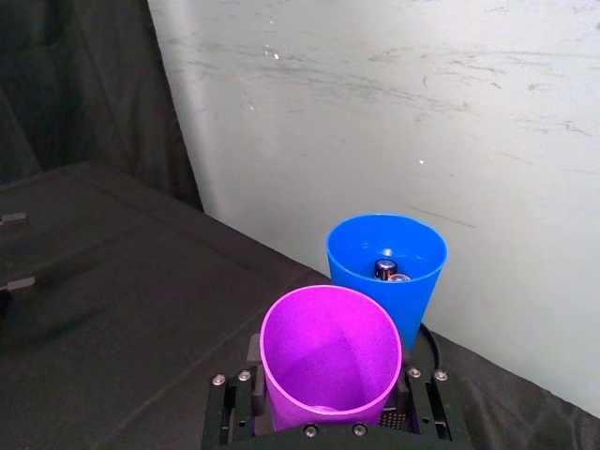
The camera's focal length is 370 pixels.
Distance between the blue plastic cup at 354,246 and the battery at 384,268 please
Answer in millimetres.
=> 22 mm
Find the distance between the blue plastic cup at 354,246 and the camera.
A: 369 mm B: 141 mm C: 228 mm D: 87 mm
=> C
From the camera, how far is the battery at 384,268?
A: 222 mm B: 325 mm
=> A
